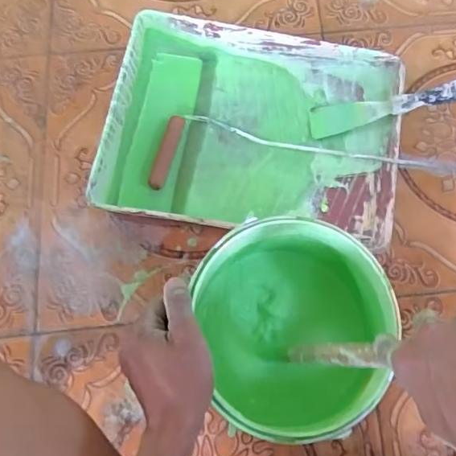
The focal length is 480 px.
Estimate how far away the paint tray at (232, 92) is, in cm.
63.1
